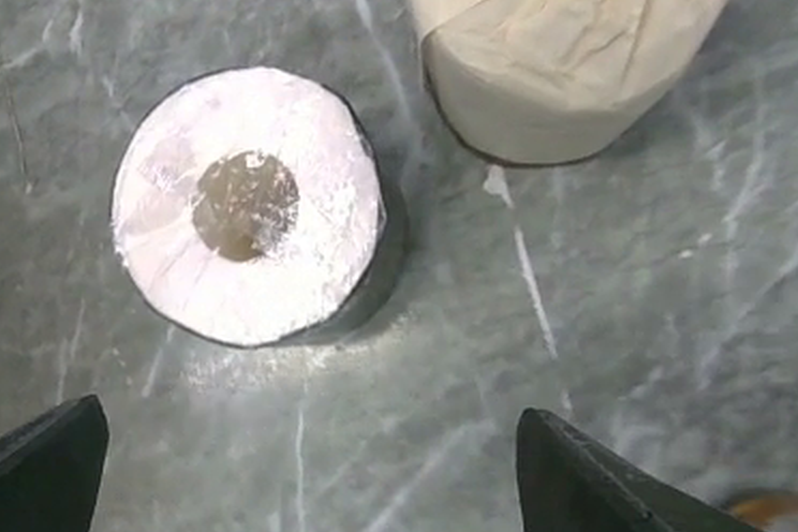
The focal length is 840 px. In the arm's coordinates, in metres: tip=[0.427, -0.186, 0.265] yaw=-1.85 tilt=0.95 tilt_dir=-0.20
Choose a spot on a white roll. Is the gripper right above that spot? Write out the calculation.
White roll: at (249, 222)
Where the gripper would land: (392, 399)
Error right in the picture ≈ -0.044 m
Error up in the picture ≈ 0.063 m
Picture right, in the arm's axes = (cos(yaw), sin(yaw)) = (cos(-1.85), sin(-1.85)) = (-0.276, -0.961)
Picture up, in the arm's axes = (-sin(yaw), cos(yaw)) = (0.961, -0.276)
Move = error right * picture right + error up * picture up = -0.044 * (-0.276, -0.961) + 0.063 * (0.961, -0.276) = (0.073, 0.025) m
Goal = tip + move = (0.427, -0.186) + (0.073, 0.025) = (0.500, -0.161) m
Distance to move = sqrt(0.073^2 + 0.025^2) = 0.077 m
Lined up (within 0.02 m)? 0.077 >= 0.02, so no
